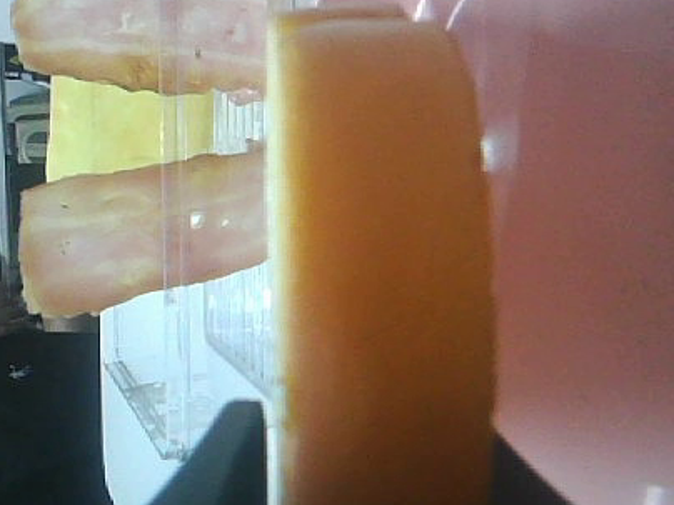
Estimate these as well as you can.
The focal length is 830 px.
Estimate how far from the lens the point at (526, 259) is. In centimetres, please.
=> approx. 17.9 cm
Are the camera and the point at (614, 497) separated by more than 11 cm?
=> yes
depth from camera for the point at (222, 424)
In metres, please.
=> approx. 0.107 m
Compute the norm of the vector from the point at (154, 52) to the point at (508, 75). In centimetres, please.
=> approx. 13.6 cm
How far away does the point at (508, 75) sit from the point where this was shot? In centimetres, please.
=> approx. 18.0 cm
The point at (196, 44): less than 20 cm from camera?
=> no
